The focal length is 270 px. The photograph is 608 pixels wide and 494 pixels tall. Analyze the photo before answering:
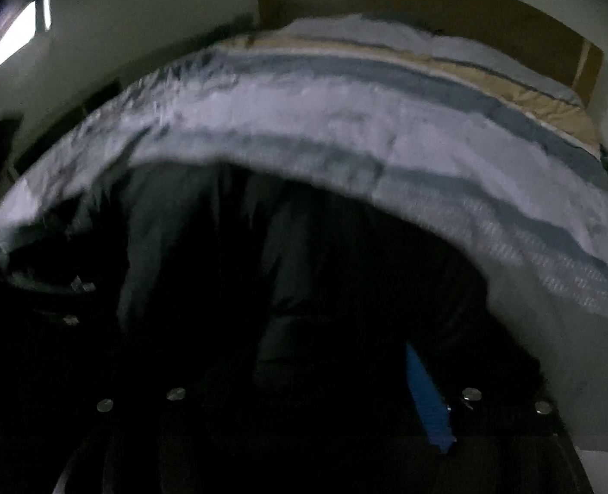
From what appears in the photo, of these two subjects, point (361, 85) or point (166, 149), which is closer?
point (166, 149)

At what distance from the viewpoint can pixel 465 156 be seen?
0.322 m

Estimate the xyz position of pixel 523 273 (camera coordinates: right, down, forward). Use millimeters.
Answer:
(212, 20, 194)

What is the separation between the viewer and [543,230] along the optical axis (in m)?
0.227

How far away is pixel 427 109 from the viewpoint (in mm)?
435

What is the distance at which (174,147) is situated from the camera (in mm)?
381

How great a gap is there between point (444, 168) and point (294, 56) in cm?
75.7

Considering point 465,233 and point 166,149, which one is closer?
point 465,233

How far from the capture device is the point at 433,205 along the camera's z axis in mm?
258

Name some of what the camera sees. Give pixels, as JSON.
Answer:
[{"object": "brown headboard", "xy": [447, 7]}, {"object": "bright window", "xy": [11, 46]}, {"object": "dark garment", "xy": [214, 245]}]

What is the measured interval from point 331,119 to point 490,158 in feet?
0.856

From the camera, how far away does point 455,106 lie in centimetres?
46.6

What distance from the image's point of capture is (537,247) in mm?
212

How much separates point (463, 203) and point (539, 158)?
32.2 cm

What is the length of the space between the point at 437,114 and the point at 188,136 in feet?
1.486

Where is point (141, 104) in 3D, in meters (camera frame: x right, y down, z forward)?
(-0.488, -0.435, 0.601)

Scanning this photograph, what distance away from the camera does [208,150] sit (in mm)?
354

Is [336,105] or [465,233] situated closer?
[465,233]
